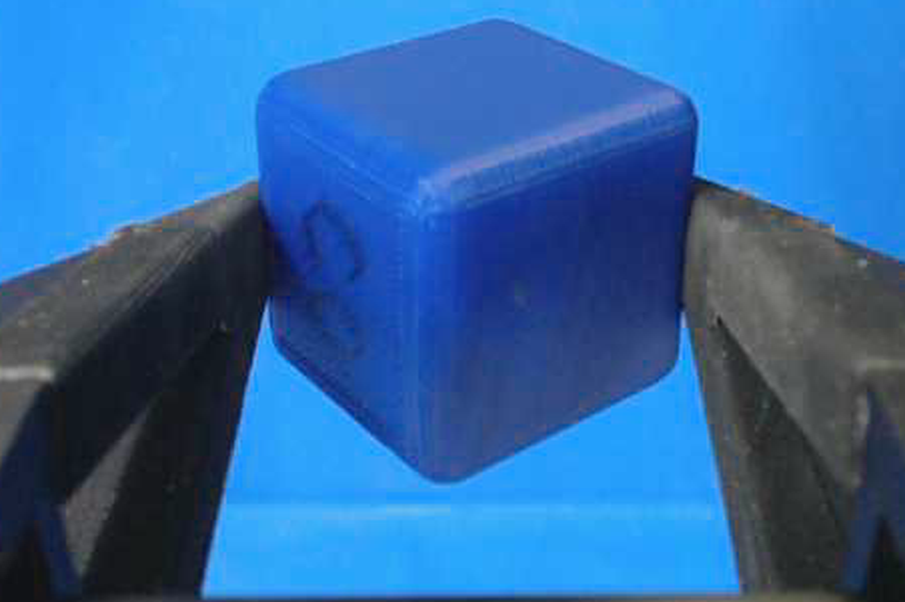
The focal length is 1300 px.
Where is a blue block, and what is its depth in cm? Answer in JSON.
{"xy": [475, 187], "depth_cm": 12.3}
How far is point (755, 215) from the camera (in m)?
0.131
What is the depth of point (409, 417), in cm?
13.6
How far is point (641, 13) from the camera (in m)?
0.467
